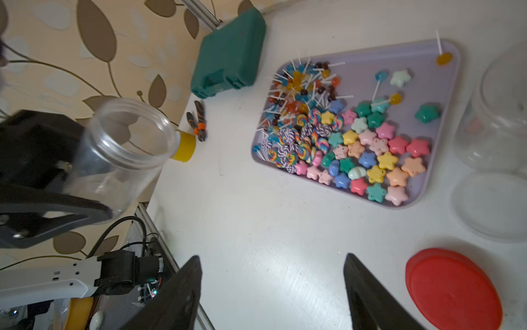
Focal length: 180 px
Prompt: With a reach of 0.08 m from the fingertips, would the gripper be able to touch the red lid near (451, 289) without moving the arm? Yes or no?
Response: No

Prompt: Gripper stays still; the tray near (429, 87) moves. Left or right in the image to align?
Response: Left

Prompt: In the camera frame, which vertical direction should the end effector take to move away from the tray near (429, 87): up or down?
Response: Down

